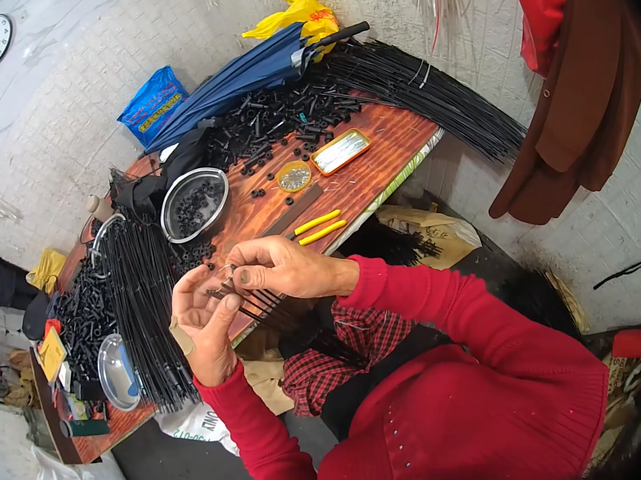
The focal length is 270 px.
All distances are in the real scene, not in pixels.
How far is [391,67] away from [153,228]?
852mm

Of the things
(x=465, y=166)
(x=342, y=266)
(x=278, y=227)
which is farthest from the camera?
(x=465, y=166)

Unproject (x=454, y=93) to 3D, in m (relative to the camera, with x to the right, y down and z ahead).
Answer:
(0.406, -0.421, 0.616)

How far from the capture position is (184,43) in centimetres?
142.5

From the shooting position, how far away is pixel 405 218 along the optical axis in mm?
1151

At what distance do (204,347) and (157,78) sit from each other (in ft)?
6.249

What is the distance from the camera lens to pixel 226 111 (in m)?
0.764

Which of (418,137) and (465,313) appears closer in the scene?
(465,313)

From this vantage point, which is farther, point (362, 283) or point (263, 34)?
point (263, 34)

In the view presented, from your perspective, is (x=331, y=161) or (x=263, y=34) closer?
(x=331, y=161)

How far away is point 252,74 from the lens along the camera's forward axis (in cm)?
66.7

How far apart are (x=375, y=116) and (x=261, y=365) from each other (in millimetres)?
831

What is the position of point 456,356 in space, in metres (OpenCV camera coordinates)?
(0.263, 0.223, 0.421)

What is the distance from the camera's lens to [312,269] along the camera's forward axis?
270 millimetres

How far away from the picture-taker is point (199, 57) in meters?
1.598

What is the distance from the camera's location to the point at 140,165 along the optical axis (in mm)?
925

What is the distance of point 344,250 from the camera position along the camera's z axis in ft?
4.330

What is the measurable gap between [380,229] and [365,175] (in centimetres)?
70.6

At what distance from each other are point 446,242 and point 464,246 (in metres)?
0.107

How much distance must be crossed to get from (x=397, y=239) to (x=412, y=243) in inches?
3.81

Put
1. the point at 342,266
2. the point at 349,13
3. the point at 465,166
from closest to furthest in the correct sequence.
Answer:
the point at 342,266 → the point at 349,13 → the point at 465,166

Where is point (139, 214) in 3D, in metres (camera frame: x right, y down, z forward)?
(-0.578, -0.079, 0.703)

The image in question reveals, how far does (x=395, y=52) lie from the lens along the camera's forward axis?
0.686m
